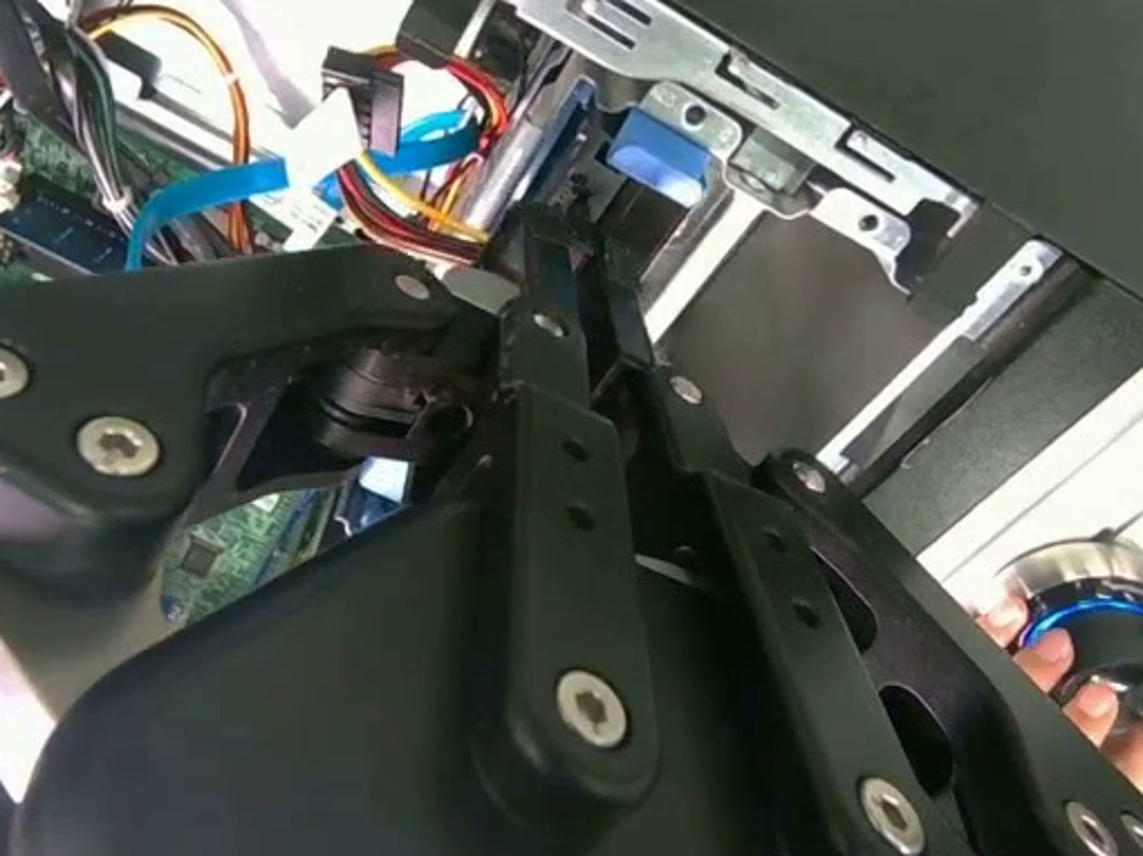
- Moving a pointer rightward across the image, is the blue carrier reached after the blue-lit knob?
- no
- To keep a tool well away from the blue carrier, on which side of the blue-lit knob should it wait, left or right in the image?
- right
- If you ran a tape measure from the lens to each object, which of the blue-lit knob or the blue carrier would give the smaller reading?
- the blue carrier
